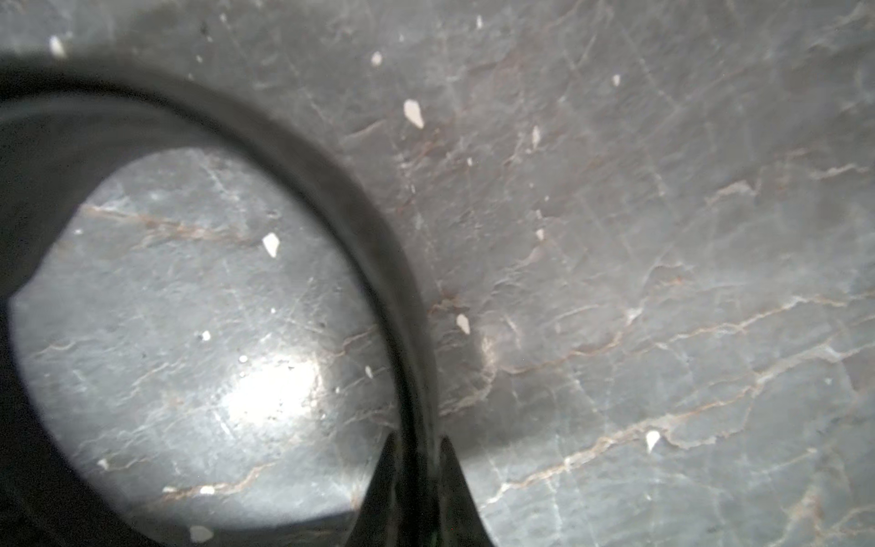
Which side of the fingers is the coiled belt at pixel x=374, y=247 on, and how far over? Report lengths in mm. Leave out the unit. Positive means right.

-15

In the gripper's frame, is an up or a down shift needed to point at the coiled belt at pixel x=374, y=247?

up

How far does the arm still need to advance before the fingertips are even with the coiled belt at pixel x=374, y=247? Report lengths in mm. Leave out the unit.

18

